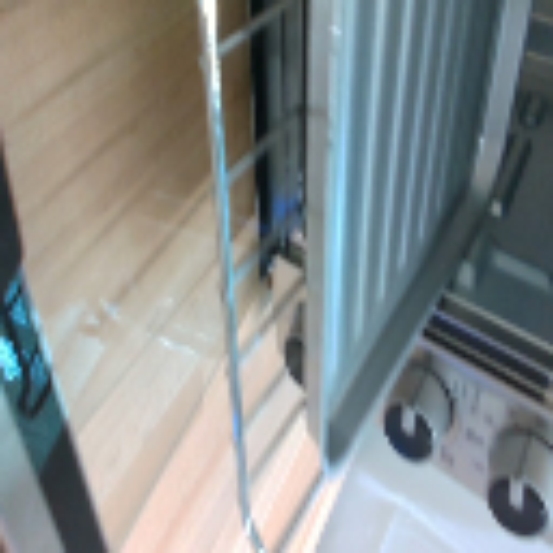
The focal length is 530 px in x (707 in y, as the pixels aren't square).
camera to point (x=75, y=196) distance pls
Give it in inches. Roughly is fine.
The camera is 8 inches from point (x=75, y=196).
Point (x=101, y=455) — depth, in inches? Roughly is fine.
10 inches or so.
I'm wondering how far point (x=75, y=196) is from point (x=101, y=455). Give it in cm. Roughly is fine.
They're about 10 centimetres apart.
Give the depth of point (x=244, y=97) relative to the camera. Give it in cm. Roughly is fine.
Estimated at 28 centimetres.
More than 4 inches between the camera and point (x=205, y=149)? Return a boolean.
true
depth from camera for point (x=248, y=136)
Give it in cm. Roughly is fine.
Close to 30 centimetres.
